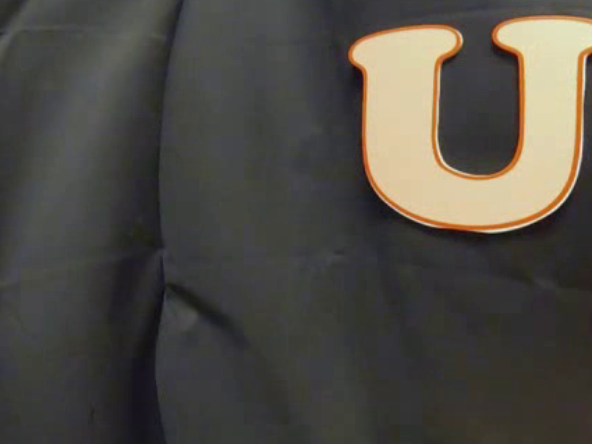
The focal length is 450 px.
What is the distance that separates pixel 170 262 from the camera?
64.2 centimetres

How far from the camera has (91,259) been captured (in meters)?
0.55

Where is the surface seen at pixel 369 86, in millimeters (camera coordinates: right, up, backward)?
(87, 217, -598)

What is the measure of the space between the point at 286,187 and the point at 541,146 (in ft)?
1.13

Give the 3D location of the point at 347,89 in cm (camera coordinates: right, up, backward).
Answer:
(6.0, 22.0, -62.6)

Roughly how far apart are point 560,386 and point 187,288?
0.55 metres

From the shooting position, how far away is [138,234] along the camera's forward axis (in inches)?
24.20

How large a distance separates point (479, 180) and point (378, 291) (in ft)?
0.73

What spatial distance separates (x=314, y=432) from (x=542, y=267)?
0.44 metres

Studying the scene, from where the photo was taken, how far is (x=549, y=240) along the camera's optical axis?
459 mm

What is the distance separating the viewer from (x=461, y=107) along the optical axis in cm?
51.9

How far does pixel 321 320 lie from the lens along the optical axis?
626 millimetres

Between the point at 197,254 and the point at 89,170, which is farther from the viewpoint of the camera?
the point at 197,254

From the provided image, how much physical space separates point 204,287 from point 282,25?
1.527ft

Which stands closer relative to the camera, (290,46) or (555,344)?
(555,344)

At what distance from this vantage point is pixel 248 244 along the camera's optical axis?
634 mm

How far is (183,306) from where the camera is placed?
0.64 m

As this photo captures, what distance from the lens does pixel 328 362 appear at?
62.1 centimetres

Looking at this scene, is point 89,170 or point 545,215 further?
point 89,170

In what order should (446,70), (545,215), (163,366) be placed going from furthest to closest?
(163,366) > (446,70) > (545,215)

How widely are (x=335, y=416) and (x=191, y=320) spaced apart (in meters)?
0.27

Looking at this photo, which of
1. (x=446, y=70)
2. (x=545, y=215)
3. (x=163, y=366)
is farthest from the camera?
(x=163, y=366)

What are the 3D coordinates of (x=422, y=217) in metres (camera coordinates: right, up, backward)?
(0.162, 0.008, -0.562)
